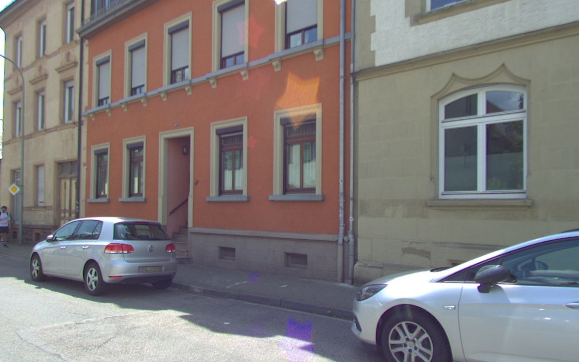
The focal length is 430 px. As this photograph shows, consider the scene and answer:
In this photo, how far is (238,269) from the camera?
35.9ft

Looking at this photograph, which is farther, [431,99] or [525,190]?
[431,99]

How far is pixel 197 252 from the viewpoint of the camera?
11.9 metres

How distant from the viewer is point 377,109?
8.72 m

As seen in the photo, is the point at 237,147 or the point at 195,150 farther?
the point at 195,150

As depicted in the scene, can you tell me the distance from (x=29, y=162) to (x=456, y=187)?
61.7 feet

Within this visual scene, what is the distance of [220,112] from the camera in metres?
11.8

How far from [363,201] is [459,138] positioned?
2024 mm

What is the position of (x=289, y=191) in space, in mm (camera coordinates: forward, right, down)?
(10409, -6, 243)

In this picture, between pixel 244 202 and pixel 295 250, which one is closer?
pixel 295 250

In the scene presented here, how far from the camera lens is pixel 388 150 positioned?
28.1ft

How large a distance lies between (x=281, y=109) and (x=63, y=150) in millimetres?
11460

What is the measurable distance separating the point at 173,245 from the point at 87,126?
9.91 meters

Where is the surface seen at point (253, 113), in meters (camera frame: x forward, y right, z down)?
(11.04, -0.93, -1.64)

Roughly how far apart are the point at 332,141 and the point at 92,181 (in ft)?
34.4

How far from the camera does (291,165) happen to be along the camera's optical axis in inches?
426

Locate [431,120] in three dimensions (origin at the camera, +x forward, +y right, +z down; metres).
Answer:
(8.13, 2.52, -1.05)

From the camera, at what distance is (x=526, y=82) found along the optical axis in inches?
290

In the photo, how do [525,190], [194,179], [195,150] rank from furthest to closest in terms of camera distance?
[195,150], [194,179], [525,190]

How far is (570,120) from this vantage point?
6.90m

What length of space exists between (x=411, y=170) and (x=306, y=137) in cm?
277

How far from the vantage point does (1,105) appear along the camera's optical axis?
71.0 feet

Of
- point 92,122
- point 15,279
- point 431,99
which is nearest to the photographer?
point 431,99
